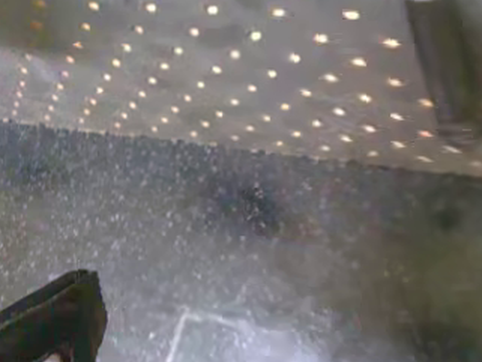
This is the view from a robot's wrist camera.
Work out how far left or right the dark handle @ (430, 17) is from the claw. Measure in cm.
3.4cm right, approximately.
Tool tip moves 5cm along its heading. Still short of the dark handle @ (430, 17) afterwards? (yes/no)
Yes
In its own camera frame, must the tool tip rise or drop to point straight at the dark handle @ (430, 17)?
Should be up.
